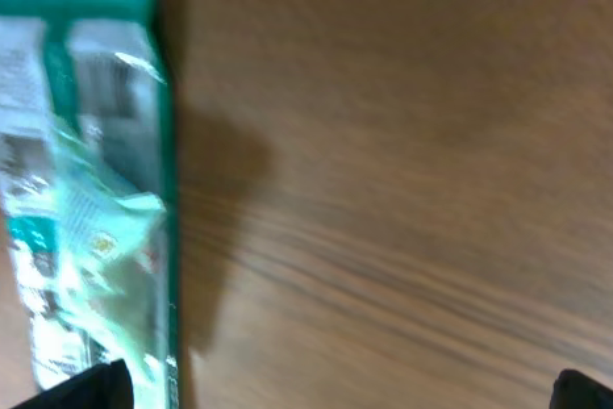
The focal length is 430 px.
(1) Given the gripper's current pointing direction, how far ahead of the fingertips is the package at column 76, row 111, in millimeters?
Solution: 160 mm more.
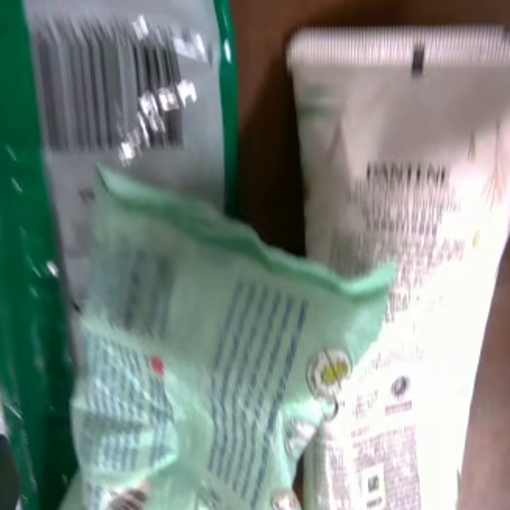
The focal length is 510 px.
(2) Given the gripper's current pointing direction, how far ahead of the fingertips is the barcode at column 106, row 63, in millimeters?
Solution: 75 mm more.
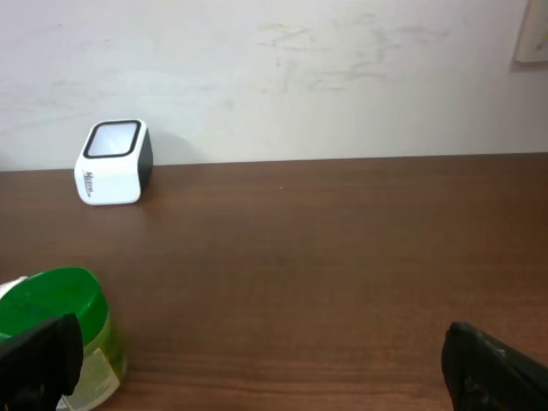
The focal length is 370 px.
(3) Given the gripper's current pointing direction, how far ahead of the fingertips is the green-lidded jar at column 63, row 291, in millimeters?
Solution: 125 mm more.
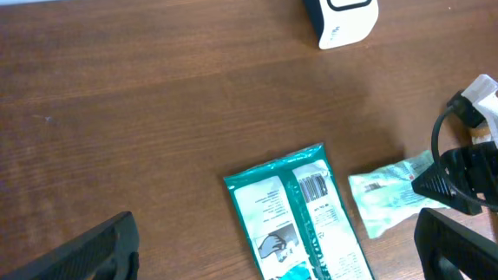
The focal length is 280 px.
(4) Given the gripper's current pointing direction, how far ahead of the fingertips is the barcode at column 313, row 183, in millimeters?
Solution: 228 mm more.
